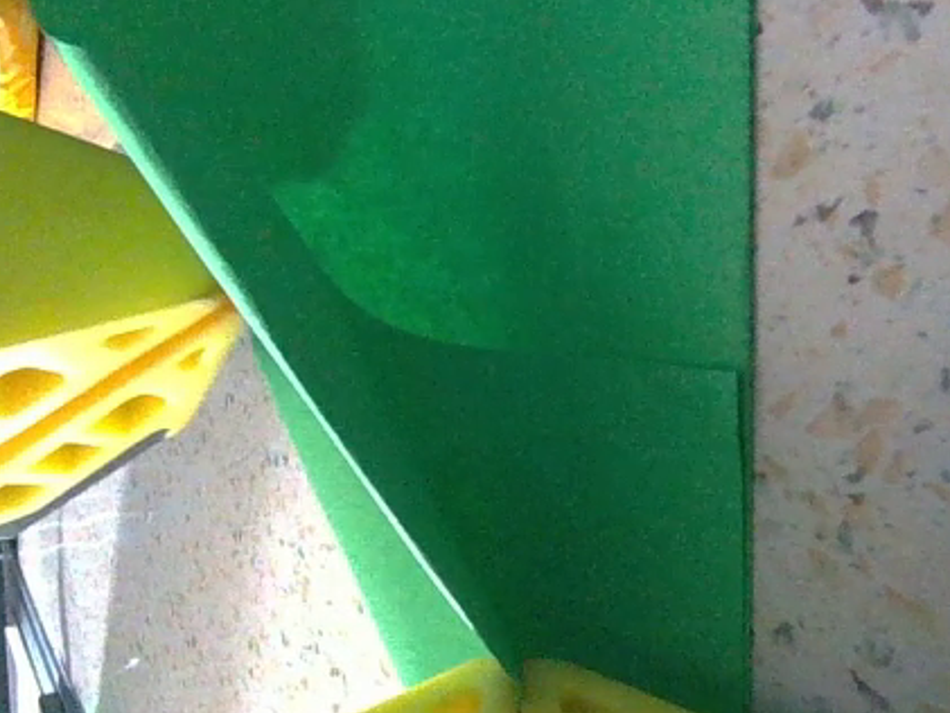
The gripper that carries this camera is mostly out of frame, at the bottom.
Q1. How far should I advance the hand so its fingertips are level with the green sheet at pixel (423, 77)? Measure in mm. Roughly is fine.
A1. About 35mm

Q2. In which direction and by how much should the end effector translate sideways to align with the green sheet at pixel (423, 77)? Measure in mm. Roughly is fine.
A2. 11mm left

